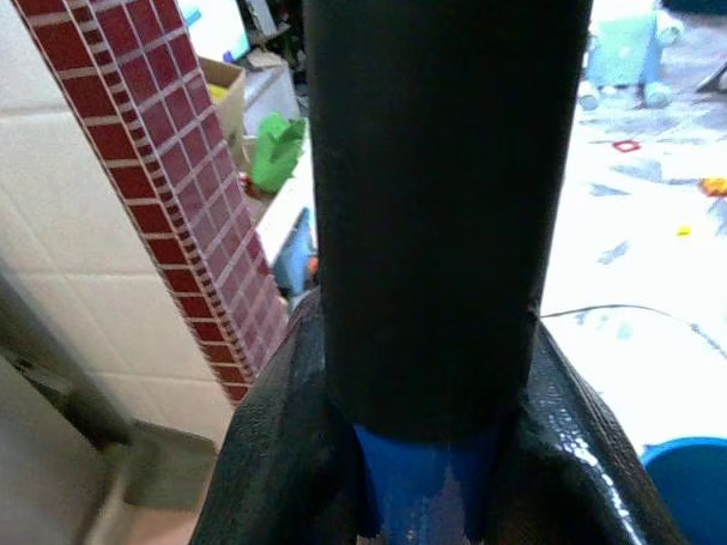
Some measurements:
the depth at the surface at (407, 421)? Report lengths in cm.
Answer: 5.8 centimeters.
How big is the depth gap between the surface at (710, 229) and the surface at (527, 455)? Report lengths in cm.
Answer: 115.7 centimeters.
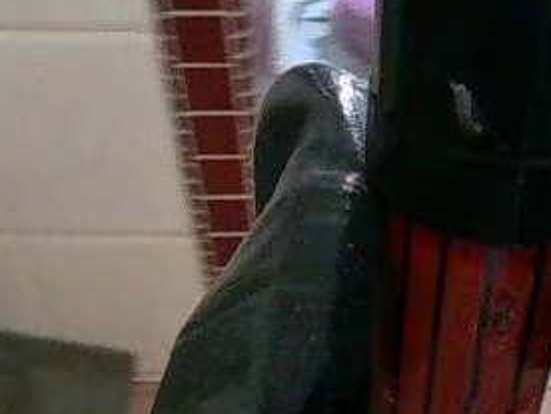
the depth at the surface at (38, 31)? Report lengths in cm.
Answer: 66.4 centimeters.
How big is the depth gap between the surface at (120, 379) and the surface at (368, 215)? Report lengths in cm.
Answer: 89.3 centimeters.
